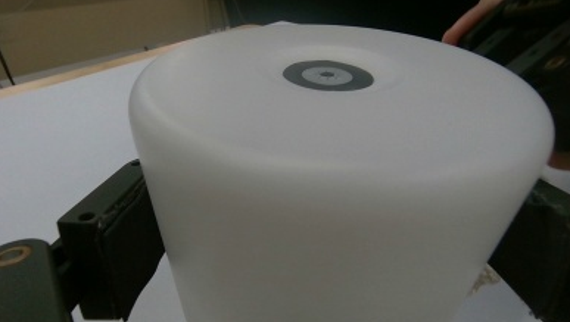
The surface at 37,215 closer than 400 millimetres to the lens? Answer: yes
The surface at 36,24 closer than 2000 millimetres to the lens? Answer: yes
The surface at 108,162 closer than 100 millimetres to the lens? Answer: no
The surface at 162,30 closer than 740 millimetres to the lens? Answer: no
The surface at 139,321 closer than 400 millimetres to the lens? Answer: yes
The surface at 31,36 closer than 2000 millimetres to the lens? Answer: yes
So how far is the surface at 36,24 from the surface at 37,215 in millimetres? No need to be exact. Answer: approximately 1344 millimetres
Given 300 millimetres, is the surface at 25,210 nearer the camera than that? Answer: yes
